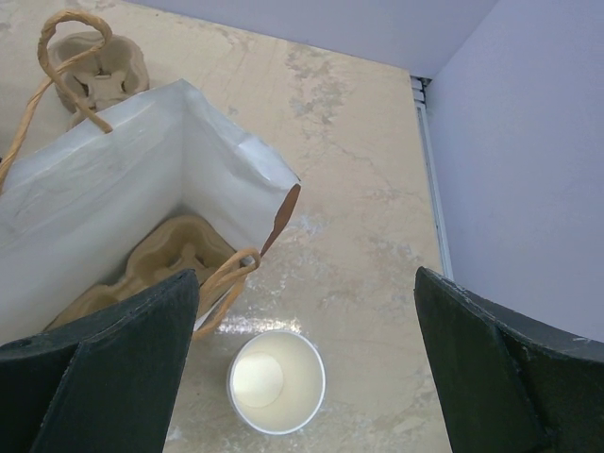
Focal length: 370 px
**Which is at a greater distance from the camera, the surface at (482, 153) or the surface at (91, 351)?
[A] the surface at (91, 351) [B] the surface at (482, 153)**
B

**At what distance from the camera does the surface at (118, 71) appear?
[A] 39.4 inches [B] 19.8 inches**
B

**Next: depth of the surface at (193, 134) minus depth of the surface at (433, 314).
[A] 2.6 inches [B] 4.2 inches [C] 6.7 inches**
C

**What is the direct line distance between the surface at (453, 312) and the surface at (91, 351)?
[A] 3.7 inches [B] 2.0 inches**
A

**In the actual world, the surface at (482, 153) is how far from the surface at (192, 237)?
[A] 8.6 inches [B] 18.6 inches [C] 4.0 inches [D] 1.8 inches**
B

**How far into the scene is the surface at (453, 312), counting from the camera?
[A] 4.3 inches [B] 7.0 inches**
A

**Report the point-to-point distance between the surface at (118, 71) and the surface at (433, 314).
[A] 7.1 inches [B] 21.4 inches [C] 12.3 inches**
B

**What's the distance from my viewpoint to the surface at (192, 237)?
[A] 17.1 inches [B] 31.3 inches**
A

